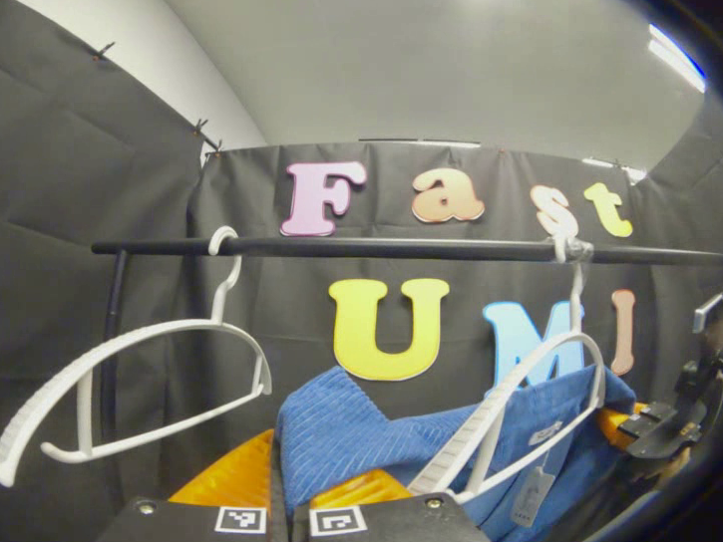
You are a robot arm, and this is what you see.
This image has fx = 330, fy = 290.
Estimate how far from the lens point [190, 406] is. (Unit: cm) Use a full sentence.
In this image, the depth of point [190, 406] is roughly 74.1 cm.
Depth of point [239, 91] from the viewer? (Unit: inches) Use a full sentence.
Measured from the camera, point [239, 91] is 82.3 in away.
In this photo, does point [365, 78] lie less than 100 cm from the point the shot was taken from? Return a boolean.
false
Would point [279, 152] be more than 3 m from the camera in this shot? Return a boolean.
false
